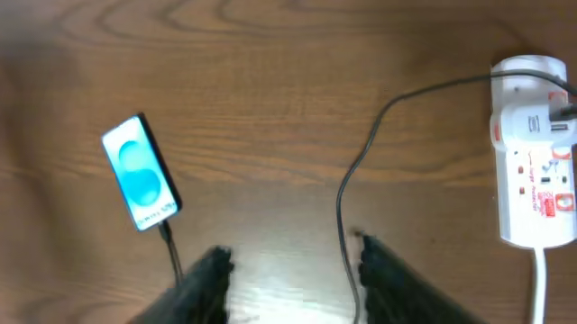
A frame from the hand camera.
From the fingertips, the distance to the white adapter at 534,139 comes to 30 centimetres.
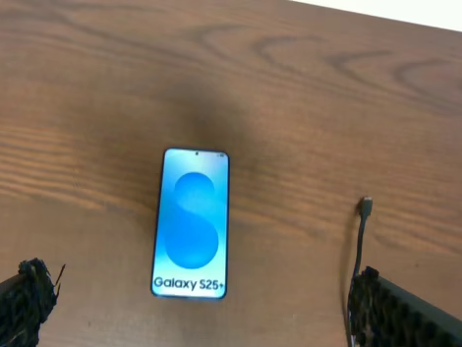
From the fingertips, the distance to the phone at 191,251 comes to 23 centimetres.
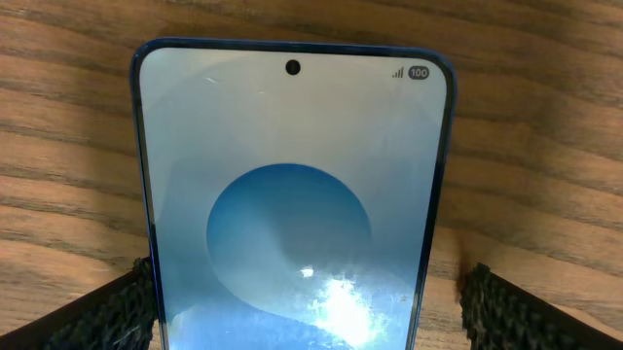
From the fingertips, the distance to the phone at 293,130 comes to 5 centimetres.
